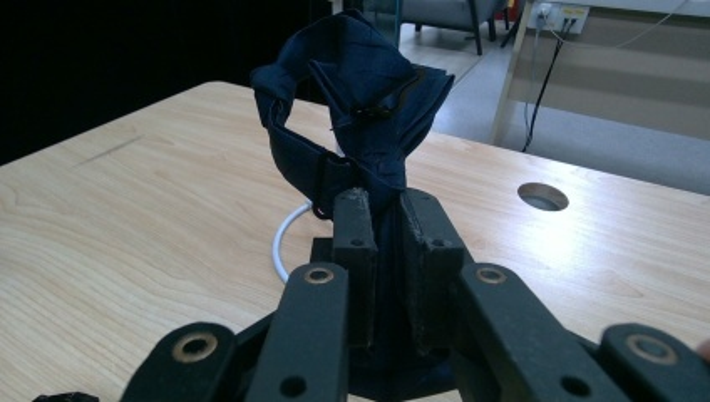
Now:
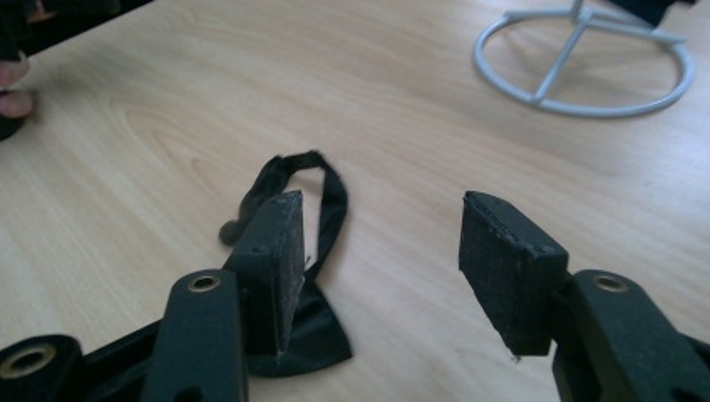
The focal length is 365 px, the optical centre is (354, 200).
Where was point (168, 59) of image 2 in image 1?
out of view
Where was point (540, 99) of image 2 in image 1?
hidden
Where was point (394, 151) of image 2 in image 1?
hidden
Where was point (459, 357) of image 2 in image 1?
out of view
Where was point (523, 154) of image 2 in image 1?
hidden
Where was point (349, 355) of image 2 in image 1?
out of view
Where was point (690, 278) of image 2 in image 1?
out of view
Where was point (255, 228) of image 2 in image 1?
on the gripper
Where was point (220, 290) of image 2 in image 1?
on the gripper
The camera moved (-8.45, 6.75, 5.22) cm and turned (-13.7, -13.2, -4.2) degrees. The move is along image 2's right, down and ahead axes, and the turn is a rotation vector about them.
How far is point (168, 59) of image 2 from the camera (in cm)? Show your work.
Same point in image 1: out of view, so can't triangulate
Depth by eye ≈ 31.6 cm
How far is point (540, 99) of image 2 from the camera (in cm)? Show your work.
Same point in image 1: hidden, so can't triangulate
Depth by eye ≈ 22.4 cm
